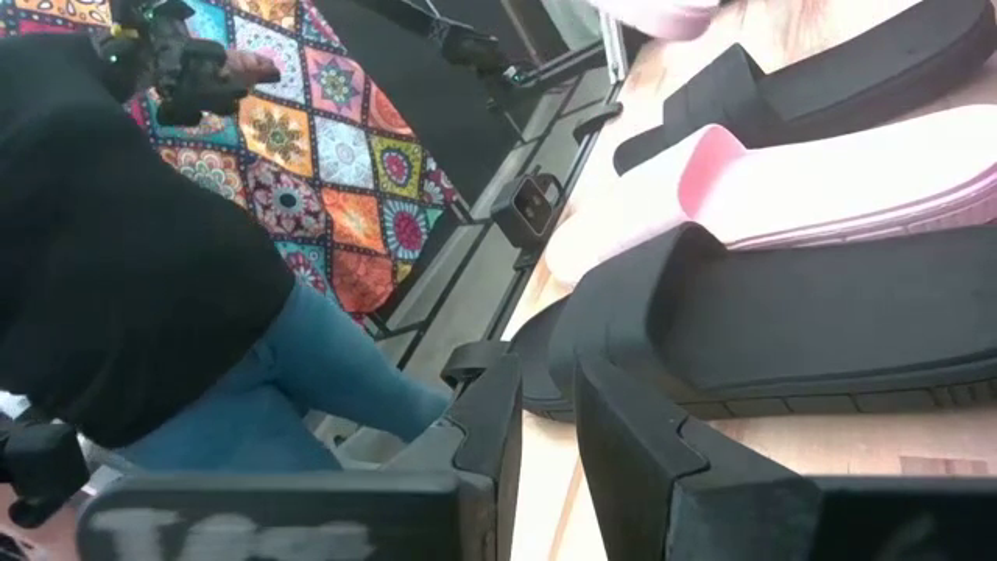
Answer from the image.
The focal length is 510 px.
> Which way, and how far, should the hand shift sideways to be centered on the black slide seen at [846, 328]? A rough figure will do.
Right 0.13 m
> Guess how far the black slide seen at [846, 328] is from the lens. A rough figure will do.
0.20 m
